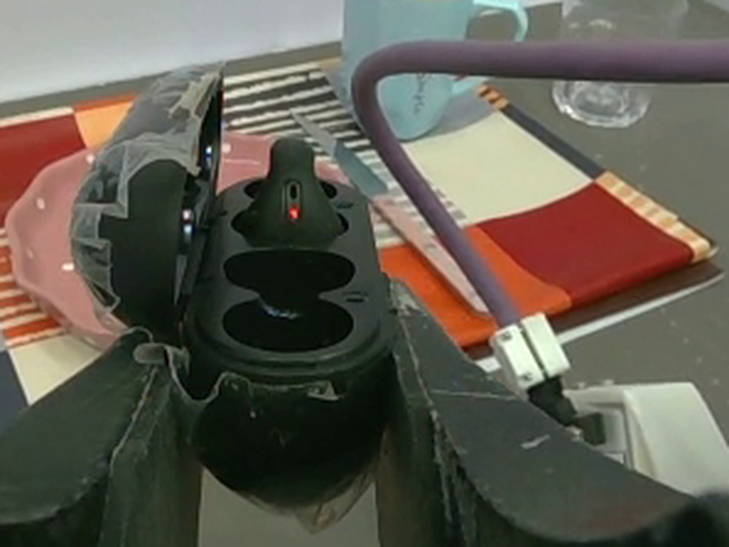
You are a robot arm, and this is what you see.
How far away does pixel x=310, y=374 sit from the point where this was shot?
The camera is separated from pixel x=310, y=374 by 11.2 cm.
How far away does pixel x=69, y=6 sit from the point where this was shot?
The camera is separated from pixel x=69, y=6 by 66.7 cm.
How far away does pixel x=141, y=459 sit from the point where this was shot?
The camera is separated from pixel x=141, y=459 by 8.1 cm.
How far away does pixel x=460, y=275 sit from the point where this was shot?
The camera is separated from pixel x=460, y=275 by 52.7 cm.
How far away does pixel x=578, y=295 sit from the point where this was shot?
The camera is separated from pixel x=578, y=295 by 52.7 cm.
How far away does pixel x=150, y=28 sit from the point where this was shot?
The camera is separated from pixel x=150, y=28 by 71.3 cm.
